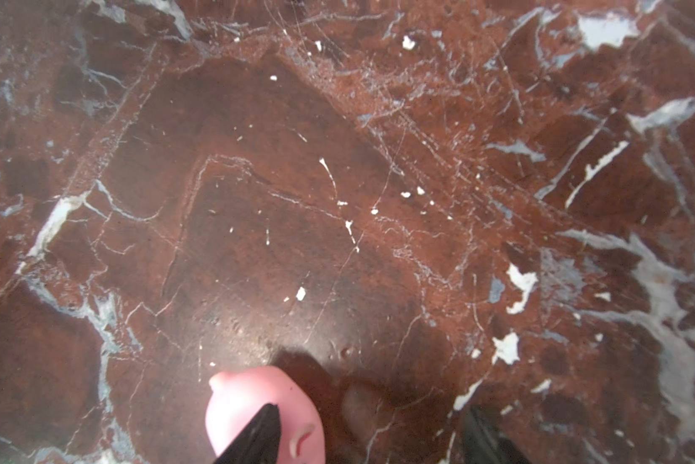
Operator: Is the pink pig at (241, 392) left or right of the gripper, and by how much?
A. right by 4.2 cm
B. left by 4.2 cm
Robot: B
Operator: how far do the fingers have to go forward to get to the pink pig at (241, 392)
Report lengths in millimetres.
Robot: 7 mm
